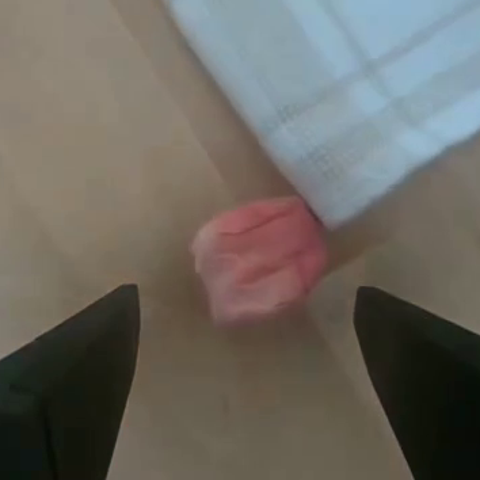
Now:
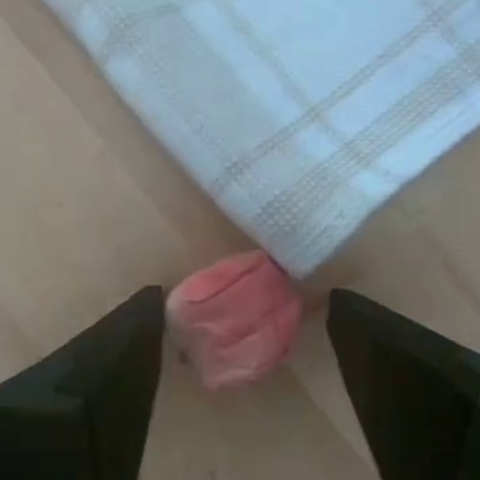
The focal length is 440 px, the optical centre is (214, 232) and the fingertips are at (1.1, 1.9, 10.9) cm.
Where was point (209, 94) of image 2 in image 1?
[270, 38]
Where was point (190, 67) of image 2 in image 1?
[256, 10]
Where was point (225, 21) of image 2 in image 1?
out of view
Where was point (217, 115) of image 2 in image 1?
[275, 59]
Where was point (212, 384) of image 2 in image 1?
[235, 313]
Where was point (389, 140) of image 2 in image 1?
[441, 101]
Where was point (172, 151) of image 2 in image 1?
[226, 89]
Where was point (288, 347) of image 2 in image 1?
[308, 290]
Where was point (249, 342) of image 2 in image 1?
[271, 280]
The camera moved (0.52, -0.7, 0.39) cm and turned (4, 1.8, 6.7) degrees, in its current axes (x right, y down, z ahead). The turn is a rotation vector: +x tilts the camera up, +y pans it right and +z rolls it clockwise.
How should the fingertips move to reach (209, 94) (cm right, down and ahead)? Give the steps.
Match in image 1: (270, 38)
Lens distortion: small
With the camera's turn undone = (270, 38) rotated by (-4, -1.8, -6.7) degrees = (234, 70)
Parallax in x = 234 − 209 = 25 px
Pixels from centre = 234 − 214 = 20 px
Depth = (focal length × move right − pixels from centre × move ahead) / parallax = (440 × 0.52 − 20 × 0.39) / 25 = (228.8 − 7.8) / 25 = 221 / 25 = 8.8 cm
Right of the camera = (x − centre x) × depth / focal length = (209 − 214) × 8.8 / 440 = -0.1 cm
Down from the camera = (y − centre y) × depth / focal length = (94 − 232) × 8.8 / 440 = -2.8 cm
Offset = (right, down, depth) − fingertips = (-0.1, -2.8, 8.8) − (1.1, 1.9, 10.9) = (-1.2, -4.7, -2.1) cm
Is that point where the fingertips would close? no
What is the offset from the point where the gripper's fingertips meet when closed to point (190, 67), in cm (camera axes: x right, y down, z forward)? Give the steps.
Match in image 1: (256, 10)
Lens distortion: small
With the camera's turn undone = (256, 10) rotated by (-4, -1.8, -6.7) degrees = (217, 45)
Parallax in x = 217 − 190 = 27 px
Pixels from centre = 217 − 214 = 3 px
Depth = (focal length × move right − pixels from centre × move ahead) / parallax = (440 × 0.52 − 3 × 0.39) / 27 = (228.8 − 1.17) / 27 = 227.63 / 27 = 8.4 cm
Right of the camera = (x − centre x) × depth / focal length = (190 − 214) × 8.4 / 440 = -0.5 cm
Down from the camera = (y − centre y) × depth / focal length = (67 − 232) × 8.4 / 440 = -3.1 cm
Offset = (right, down, depth) − fingertips = (-0.5, -3.1, 8.4) − (1.1, 1.9, 10.9) = (-1.6, -5.0, -2.5) cm
Is that point where the fingertips would close? no
